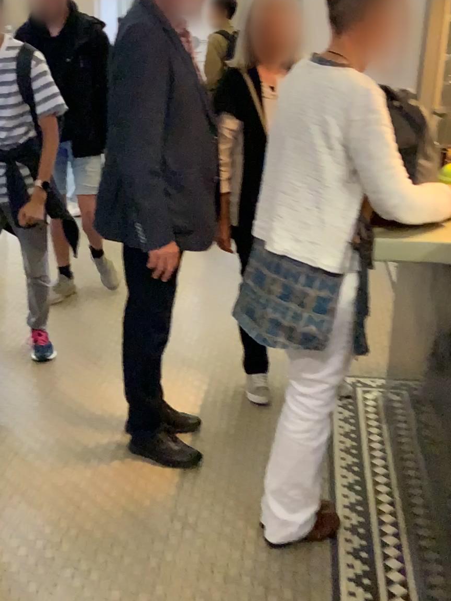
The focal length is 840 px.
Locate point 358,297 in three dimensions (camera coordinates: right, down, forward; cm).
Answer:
(35, -1, 223)

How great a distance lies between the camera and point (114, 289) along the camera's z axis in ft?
15.3

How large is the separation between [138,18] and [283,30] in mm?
811

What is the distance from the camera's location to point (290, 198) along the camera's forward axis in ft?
7.11

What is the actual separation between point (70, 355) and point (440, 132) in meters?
2.17

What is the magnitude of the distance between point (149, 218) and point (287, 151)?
0.57 metres

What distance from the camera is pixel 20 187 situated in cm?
337

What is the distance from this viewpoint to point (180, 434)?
316 centimetres

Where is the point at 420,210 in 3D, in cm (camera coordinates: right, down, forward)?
(49, -23, 213)

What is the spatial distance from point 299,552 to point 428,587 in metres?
0.42

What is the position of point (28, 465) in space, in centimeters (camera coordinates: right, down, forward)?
(-70, 59, 294)

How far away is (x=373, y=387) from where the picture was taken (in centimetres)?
358

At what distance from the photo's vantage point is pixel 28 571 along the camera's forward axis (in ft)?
7.78

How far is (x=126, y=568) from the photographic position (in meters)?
2.41

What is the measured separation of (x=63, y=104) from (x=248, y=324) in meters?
1.63

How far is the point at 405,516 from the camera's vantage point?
270 cm

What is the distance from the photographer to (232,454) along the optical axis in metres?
3.08
